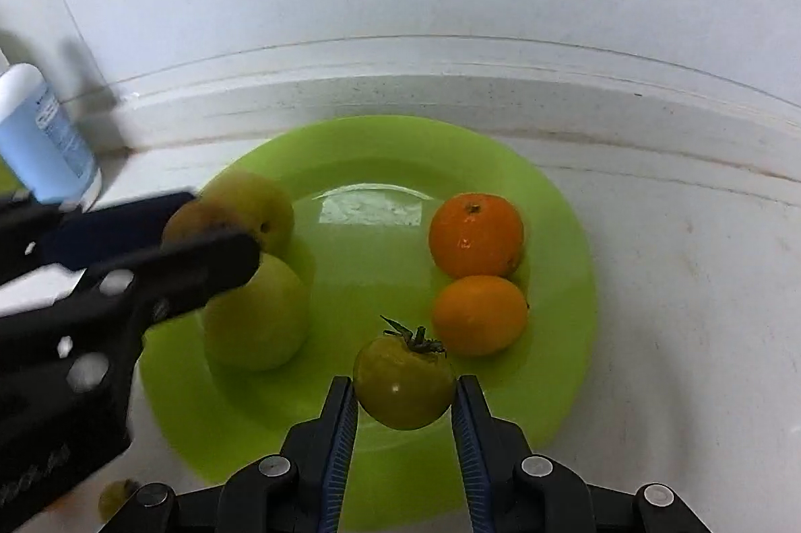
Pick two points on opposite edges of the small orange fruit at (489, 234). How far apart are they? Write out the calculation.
Actual size ≈ 4.1 cm
Edges: (428, 237), (523, 233)
Size in pixels = √((523 − 428)² + (237 − 233)²) = 95 px
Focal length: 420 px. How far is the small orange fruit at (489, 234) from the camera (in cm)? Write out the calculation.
Depth = focal length × actual size / size in pixels = 420 × 4.1 / 95 = 18.1 cm
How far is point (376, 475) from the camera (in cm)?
14.2
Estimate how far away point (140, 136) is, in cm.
28.0
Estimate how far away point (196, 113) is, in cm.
26.1
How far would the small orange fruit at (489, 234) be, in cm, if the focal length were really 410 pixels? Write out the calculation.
Depth = focal length × actual size / size in pixels = 410 × 4.1 / 95 = 17.7 cm
